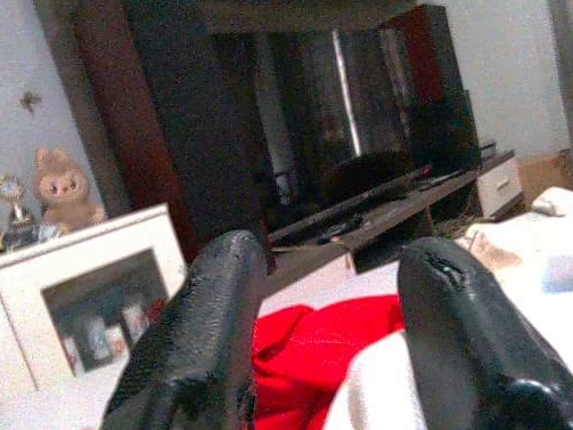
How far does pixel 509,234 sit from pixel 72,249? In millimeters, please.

824 millimeters

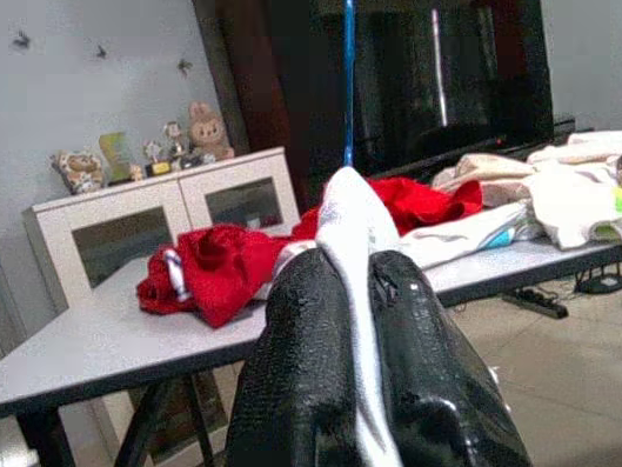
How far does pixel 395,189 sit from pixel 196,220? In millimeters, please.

816 millimeters

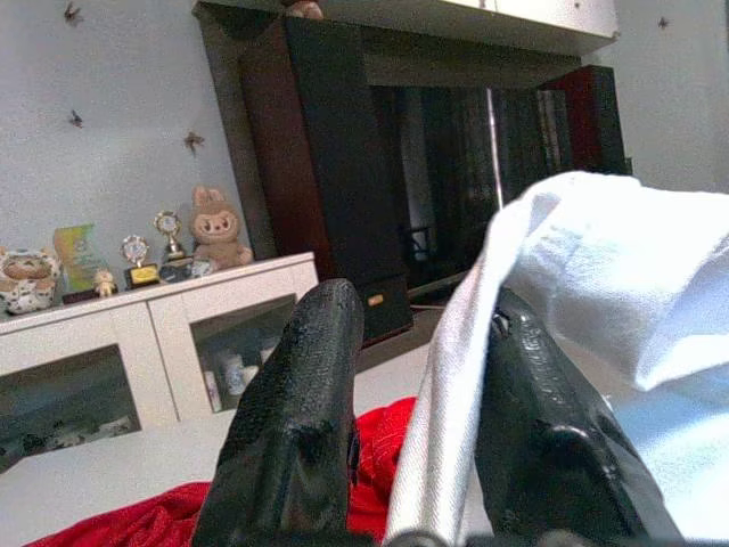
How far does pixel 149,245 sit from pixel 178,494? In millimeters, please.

994 millimeters

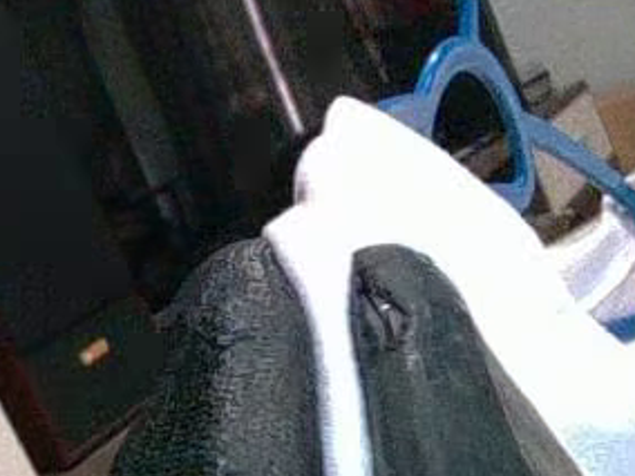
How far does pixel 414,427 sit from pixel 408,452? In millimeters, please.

2 millimeters

